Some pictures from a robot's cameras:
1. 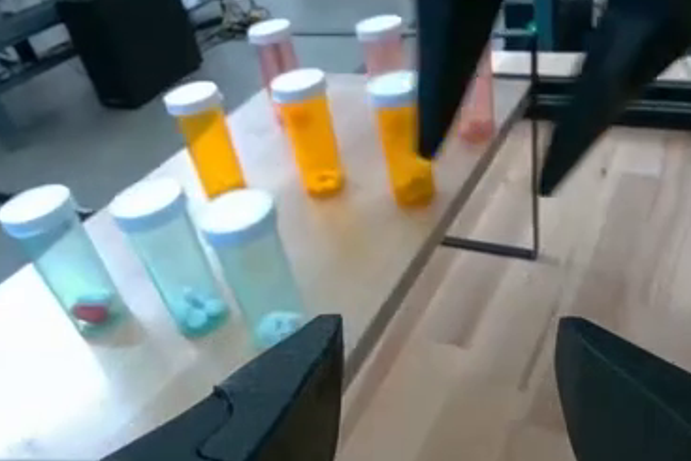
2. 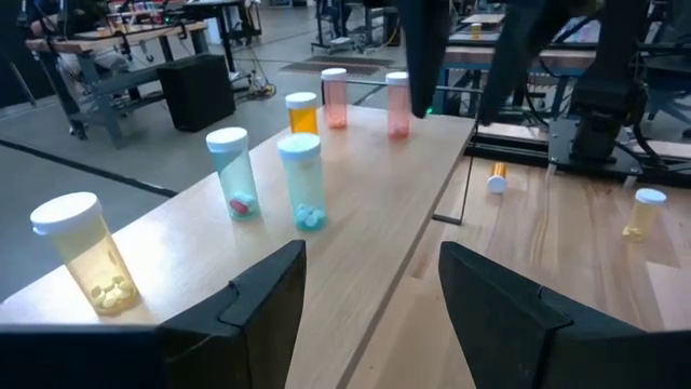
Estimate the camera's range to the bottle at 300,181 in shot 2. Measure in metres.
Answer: 0.22 m
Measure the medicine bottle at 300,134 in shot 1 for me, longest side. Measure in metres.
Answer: 0.07 m
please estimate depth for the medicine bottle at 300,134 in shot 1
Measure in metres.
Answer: 0.30 m
